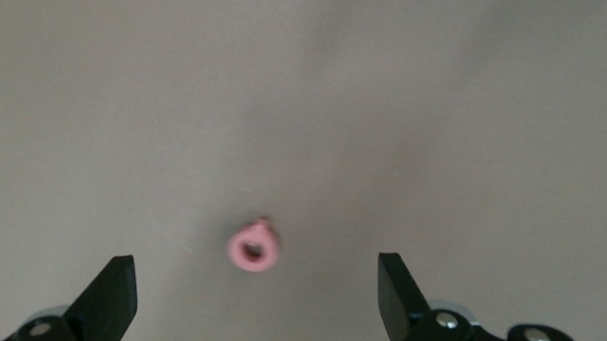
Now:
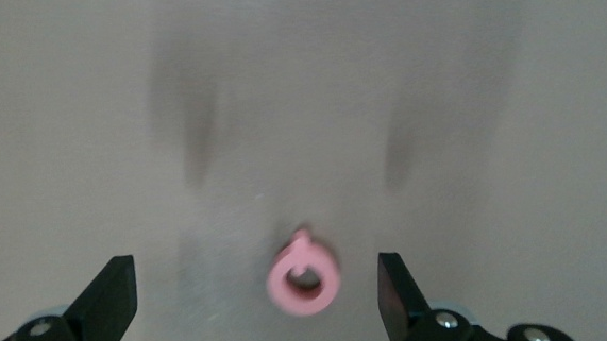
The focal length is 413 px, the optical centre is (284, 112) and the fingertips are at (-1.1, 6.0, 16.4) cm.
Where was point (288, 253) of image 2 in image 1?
[248, 230]
